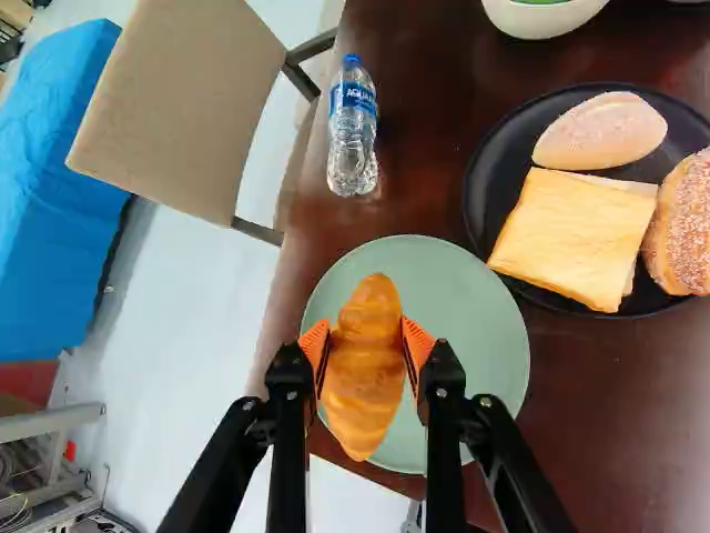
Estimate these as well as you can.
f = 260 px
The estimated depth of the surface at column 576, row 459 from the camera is 246mm.
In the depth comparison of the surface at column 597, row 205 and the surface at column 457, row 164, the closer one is the surface at column 597, row 205.
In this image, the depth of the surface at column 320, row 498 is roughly 1007mm.
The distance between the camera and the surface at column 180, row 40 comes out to 506mm.
